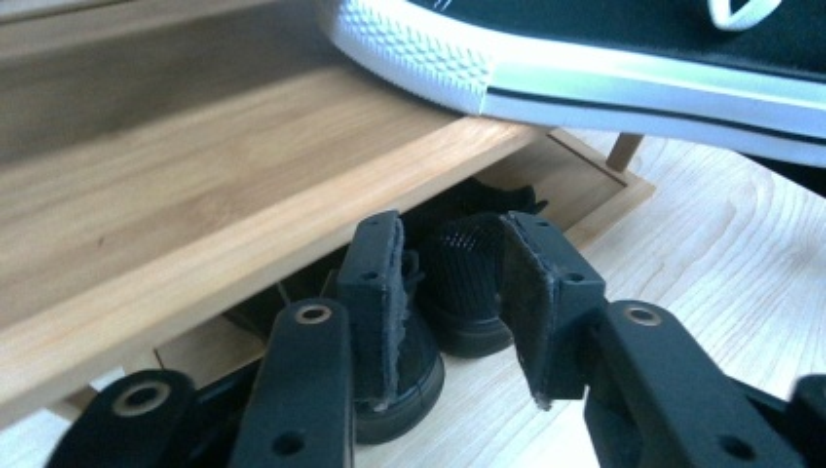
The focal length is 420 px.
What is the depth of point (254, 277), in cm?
11.7
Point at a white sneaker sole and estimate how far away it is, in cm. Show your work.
Location: (486, 73)
Opposite edges: (563, 126), (579, 46)
Size in pixels = √((579 − 563)² + (126 − 46)²) = 82 px
Real size ≈ 2.9 cm
Distance from the camera = focal length × real size ÷ size in pixels = 420 × 2.9 ÷ 82 = 14.9 cm
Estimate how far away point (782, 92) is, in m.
0.145
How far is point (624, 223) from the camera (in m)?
0.400
